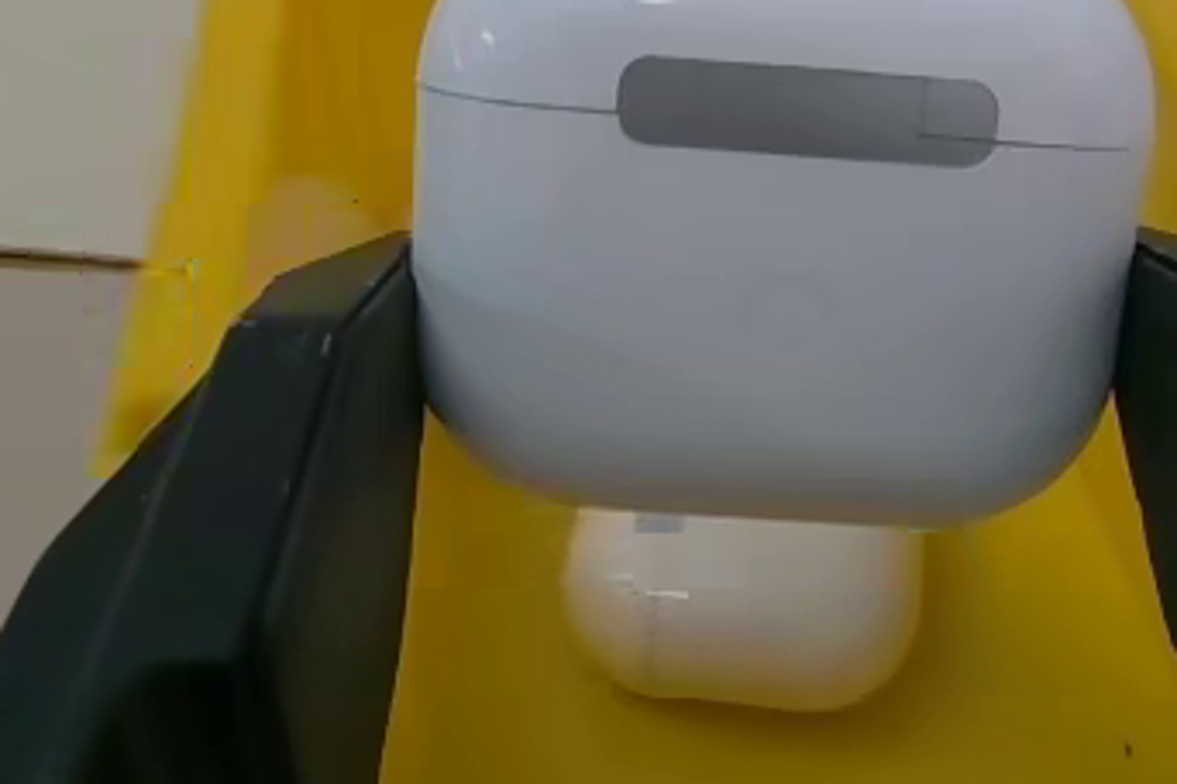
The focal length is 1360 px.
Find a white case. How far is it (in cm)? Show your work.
Location: (779, 204)
Endpoints: (417, 181), (1130, 244)
Span in pixels = sqrt((1130 - 417)**2 + (244 - 181)**2) = 716 px
Physical span ~ 4.7 cm
Distance from the camera = focal length * physical span / span in pixels = 1360 * 4.7 / 716 = 8.9 cm
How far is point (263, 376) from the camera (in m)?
0.075
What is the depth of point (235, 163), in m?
0.145
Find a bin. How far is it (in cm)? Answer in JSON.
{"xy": [308, 32], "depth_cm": 17.5}
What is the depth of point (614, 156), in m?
0.086
